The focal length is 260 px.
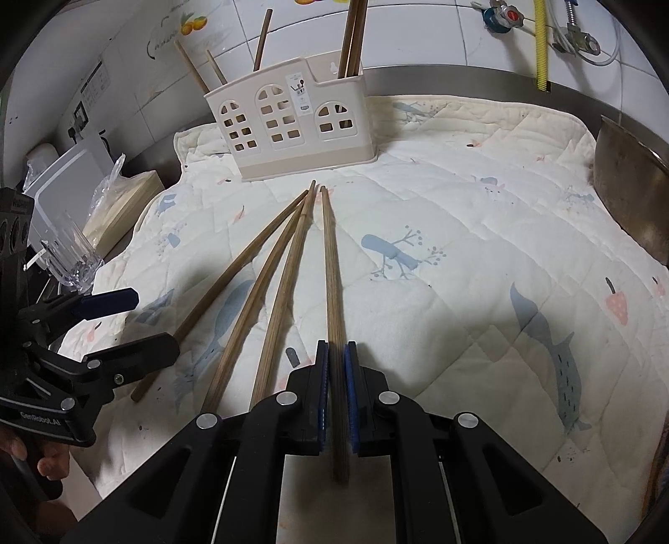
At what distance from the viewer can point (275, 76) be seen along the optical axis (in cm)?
20.2

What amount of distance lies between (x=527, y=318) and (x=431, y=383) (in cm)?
6.7

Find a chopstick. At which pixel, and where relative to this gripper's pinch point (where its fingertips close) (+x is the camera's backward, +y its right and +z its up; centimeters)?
[332, 272], offset (-3.6, -0.2, 4.4)

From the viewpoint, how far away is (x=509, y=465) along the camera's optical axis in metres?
0.043

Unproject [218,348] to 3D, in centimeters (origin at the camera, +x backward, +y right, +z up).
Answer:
(-14.8, -7.3, -4.0)

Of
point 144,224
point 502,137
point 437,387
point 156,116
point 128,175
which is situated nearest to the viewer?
point 437,387

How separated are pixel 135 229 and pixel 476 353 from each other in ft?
1.575

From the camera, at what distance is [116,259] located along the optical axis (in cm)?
28.2

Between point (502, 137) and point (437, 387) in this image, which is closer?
point (437, 387)

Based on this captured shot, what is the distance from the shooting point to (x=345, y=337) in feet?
0.441

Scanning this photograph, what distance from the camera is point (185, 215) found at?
12.10 inches

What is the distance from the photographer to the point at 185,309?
180mm

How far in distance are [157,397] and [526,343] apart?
0.223 m

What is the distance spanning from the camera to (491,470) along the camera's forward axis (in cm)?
4.6

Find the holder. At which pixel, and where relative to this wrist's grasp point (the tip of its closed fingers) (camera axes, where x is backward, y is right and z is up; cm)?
(293,138), offset (-13.5, -4.9, 20.7)

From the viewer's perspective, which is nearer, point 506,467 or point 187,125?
point 506,467

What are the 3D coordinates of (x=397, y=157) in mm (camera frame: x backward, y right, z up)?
(-277, 77, 154)

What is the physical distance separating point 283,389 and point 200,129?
18.33 inches

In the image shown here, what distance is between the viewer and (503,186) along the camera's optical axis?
198 mm
